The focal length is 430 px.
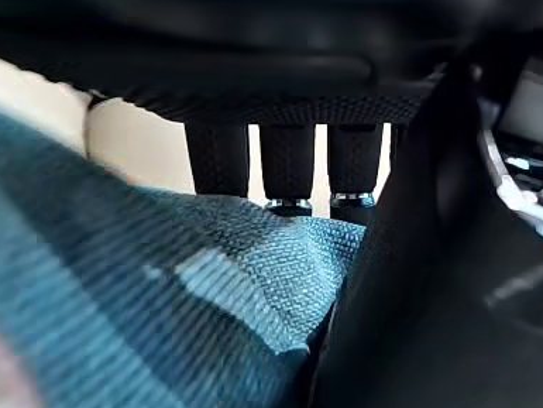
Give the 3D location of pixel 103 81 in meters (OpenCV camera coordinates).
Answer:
(-0.027, -0.020, 0.072)

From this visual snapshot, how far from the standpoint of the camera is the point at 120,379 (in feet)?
0.241

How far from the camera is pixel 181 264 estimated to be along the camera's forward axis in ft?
0.289

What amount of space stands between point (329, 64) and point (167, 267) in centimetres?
5.0

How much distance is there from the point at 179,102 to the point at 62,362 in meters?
0.047

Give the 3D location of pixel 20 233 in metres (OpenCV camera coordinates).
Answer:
(-0.041, 0.005, 0.077)

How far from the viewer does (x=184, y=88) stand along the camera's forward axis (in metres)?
0.072

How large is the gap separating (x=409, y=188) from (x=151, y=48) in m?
0.044

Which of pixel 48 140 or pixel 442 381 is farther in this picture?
pixel 48 140

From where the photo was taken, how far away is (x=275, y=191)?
138mm

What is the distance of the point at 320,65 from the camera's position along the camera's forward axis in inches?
2.51

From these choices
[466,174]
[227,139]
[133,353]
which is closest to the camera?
[466,174]

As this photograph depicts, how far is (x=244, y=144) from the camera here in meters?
0.131

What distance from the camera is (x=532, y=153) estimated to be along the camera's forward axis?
57 mm

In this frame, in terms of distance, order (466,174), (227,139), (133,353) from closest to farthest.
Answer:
1. (466,174)
2. (133,353)
3. (227,139)

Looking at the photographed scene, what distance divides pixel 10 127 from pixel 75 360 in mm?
49

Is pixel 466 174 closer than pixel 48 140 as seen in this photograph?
Yes

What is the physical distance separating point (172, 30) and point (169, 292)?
47 millimetres

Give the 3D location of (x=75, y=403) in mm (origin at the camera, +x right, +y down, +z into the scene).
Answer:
(-28, 28, 68)

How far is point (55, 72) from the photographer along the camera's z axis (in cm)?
7.1

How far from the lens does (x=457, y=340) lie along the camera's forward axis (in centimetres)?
6.0

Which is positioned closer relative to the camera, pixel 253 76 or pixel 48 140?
pixel 253 76
